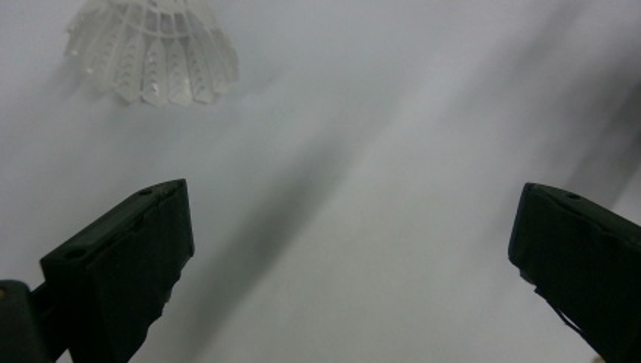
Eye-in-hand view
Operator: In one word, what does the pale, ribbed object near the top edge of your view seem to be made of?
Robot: Plastic
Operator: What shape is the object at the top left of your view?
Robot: It flares out like a cone or skirt, with a scalloped edge.
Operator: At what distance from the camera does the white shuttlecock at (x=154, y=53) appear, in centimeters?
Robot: 15.8 cm
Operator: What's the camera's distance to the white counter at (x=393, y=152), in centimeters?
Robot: 18.5 cm
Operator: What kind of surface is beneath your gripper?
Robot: It is a plain, smooth, whitish surface with soft shadows across it.
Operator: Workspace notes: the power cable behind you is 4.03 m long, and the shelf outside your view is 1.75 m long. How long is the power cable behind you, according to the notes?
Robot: The power cable is 4.03 m long.
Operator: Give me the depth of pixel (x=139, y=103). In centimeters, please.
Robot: 15.7 cm
